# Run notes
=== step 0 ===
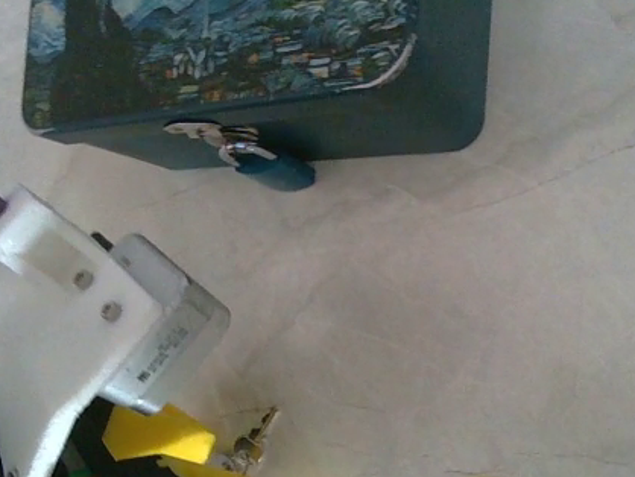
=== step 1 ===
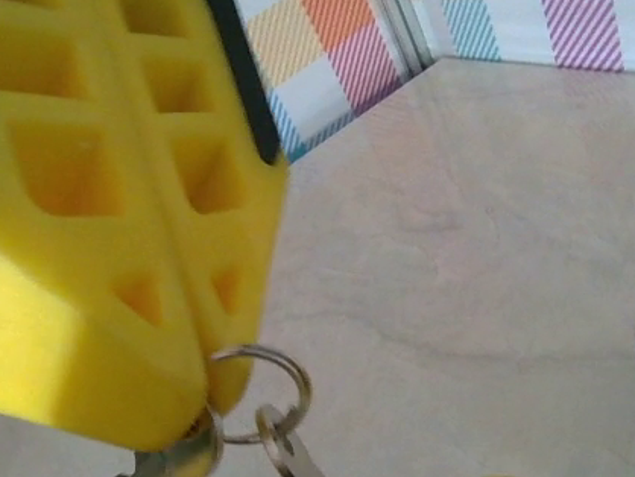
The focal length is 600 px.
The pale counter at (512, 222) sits 18.5 inches from the camera.
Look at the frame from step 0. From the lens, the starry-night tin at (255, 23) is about 7.5 inches away.
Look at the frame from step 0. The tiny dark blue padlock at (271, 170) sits 9.6 inches from the camera.
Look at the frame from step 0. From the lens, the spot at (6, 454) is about 6.6 inches away.
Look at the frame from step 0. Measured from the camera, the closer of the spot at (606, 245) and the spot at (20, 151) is the spot at (606, 245).
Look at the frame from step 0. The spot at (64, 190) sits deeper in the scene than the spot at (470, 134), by 5.2 inches.
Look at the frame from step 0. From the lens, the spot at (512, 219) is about 8.5 inches away.
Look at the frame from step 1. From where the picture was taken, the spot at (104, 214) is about 2.7 inches away.
